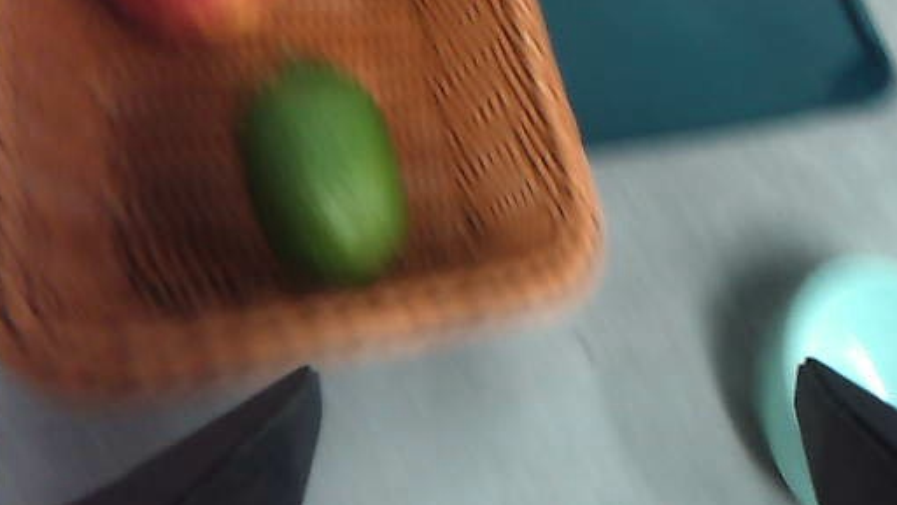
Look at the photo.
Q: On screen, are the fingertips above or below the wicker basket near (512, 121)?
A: Below.
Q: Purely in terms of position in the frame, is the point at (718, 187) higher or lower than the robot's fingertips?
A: Higher.
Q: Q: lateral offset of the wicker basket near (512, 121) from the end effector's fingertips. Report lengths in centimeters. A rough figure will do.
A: Left by 2cm.
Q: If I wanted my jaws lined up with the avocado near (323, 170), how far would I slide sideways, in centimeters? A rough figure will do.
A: Left by 8cm.
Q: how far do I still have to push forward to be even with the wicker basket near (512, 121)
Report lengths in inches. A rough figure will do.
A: 8in.
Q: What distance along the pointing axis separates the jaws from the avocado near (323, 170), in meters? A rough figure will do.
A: 0.15m.
